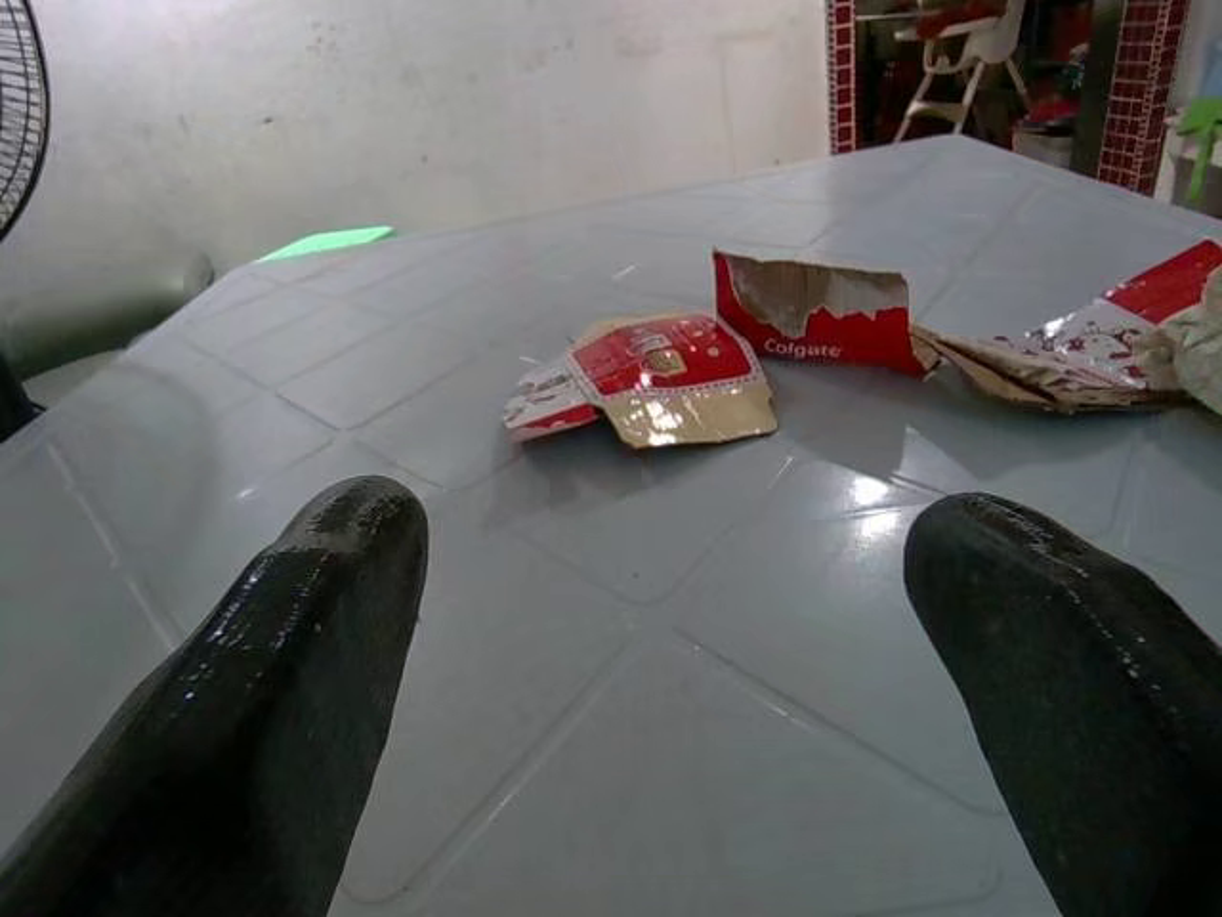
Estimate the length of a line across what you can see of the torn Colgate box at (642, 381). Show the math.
Real span ≈ 12.0 cm
Edges: (518, 390), (762, 374)
Apparent span = √((762 - 518)² + (390 - 374)²) = 245 px
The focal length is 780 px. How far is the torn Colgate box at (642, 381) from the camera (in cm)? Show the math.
Distance from the camera = focal length × real span / apparent span = 780 × 12.0 / 245 = 38.2 cm
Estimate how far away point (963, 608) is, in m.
0.090
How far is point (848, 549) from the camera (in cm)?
25.3
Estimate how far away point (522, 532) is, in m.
0.292
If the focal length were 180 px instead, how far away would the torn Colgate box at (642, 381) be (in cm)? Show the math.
Distance from the camera = focal length × real span / apparent span = 180 × 12.0 / 245 = 8.8 cm
